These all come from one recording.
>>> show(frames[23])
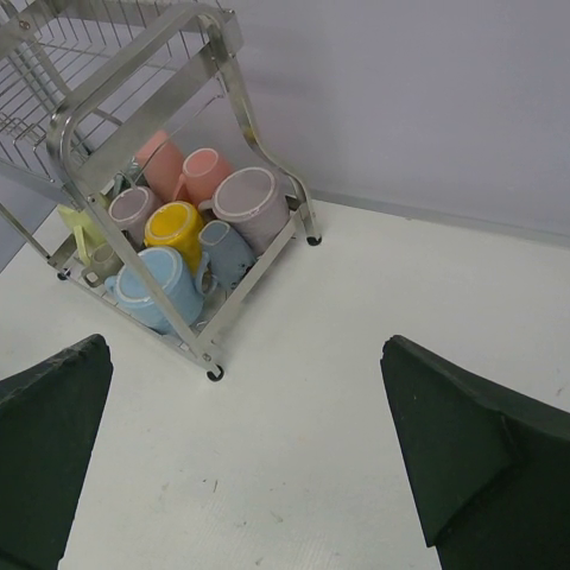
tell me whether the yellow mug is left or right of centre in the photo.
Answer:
left
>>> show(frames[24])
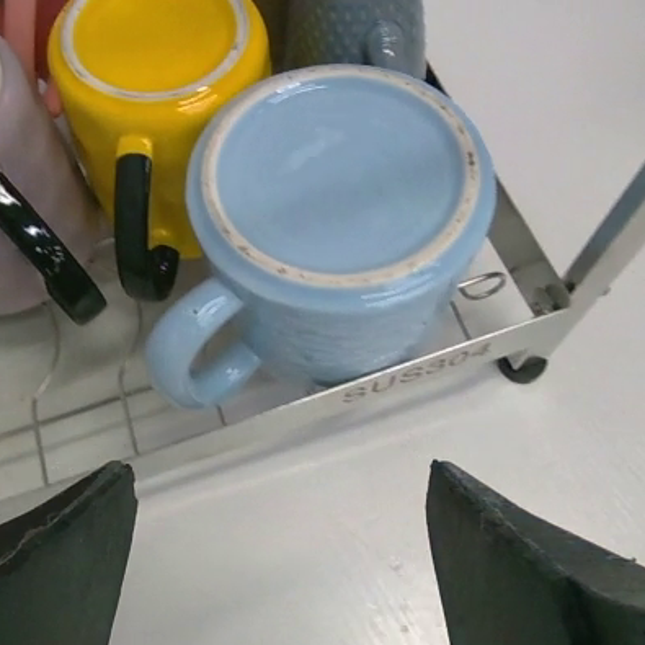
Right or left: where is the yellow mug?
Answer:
left
